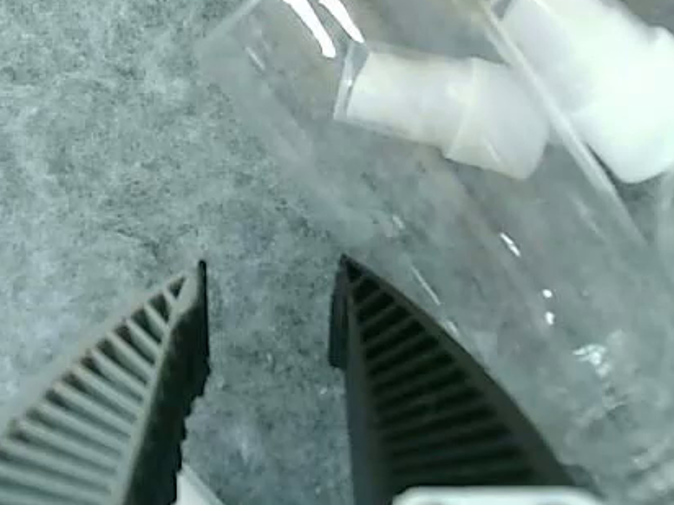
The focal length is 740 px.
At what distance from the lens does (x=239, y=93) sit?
157 mm

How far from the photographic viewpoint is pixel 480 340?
147 mm

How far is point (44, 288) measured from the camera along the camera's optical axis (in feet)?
0.49

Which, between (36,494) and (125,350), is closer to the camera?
(36,494)

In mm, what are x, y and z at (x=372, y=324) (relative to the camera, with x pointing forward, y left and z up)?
(121, -6, -12)

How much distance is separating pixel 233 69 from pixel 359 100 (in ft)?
0.10

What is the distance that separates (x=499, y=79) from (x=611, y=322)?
0.168 feet

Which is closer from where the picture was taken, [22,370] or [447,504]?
[447,504]

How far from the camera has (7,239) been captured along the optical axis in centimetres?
15.0

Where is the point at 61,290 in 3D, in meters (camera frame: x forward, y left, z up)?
(0.148, 0.056, -0.008)

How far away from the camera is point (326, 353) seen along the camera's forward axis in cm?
14.6

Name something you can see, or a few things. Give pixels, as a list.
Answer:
- clear bottle [468, 213]

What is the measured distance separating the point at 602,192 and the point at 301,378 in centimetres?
7.0

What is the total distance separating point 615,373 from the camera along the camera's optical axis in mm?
145

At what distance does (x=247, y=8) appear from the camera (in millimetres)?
158

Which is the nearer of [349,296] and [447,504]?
[447,504]

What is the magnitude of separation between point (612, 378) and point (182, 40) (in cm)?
11.2

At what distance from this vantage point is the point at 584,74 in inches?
5.23
